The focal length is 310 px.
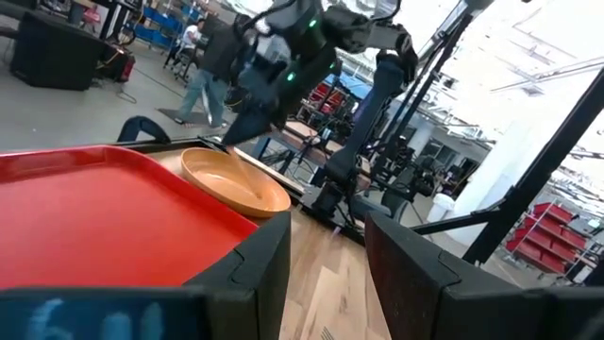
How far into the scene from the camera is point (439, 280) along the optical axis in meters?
0.061

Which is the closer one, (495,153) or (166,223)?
(166,223)

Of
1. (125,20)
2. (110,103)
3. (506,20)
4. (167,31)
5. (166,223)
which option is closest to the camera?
(166,223)

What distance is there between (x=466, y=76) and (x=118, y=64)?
4.878m

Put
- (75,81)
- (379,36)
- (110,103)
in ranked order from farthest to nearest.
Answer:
(110,103) → (75,81) → (379,36)

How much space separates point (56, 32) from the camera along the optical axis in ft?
8.623

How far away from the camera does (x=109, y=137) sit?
2.536 meters

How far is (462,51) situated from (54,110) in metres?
4.965

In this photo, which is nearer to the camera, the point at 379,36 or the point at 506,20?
the point at 379,36

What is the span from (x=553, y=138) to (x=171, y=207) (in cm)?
75.6

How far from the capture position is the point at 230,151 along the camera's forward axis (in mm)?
840

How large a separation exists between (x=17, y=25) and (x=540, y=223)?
6.678 m

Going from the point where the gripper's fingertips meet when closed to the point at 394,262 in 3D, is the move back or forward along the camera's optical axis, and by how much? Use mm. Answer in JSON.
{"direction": "back", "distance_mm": 29}

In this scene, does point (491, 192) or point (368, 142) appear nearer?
point (368, 142)

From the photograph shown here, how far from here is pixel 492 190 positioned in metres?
4.162

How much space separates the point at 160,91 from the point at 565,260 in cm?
618.7

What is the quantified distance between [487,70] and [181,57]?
16.189 feet

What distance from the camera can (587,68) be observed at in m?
3.663

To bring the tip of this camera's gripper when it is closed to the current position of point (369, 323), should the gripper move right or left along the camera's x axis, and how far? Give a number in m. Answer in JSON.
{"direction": "right", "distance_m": 0.090}

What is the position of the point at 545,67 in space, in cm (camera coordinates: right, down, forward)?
(316.3, -137.8, 396.6)

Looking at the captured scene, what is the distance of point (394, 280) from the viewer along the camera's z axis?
0.264 feet

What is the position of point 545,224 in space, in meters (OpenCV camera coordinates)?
(3.495, 0.751, 4.383)

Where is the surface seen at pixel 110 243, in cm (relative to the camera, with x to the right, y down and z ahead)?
(-22.2, 8.1, 34.8)

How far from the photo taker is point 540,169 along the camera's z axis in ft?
2.107

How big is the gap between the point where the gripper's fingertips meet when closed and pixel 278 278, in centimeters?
3.6

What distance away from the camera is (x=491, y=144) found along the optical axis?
15.593ft

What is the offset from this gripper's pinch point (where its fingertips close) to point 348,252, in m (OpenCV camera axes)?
(0.089, 0.158, 0.568)
